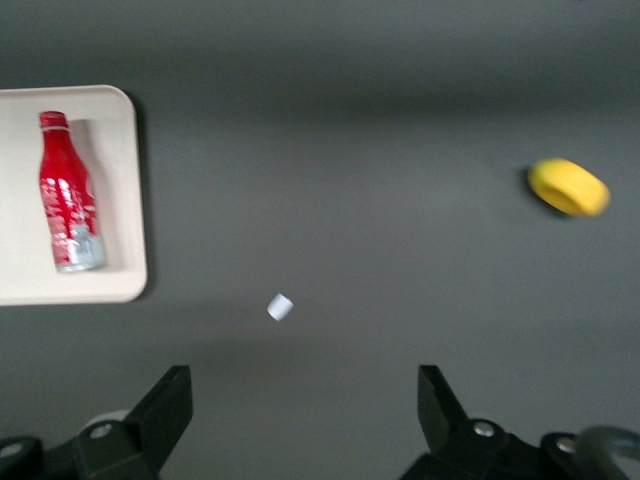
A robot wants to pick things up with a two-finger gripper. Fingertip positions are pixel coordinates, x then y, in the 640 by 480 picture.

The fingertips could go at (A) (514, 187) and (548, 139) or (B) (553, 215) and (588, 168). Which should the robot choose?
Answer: B

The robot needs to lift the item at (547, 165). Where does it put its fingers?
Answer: [[547, 212], [584, 164]]

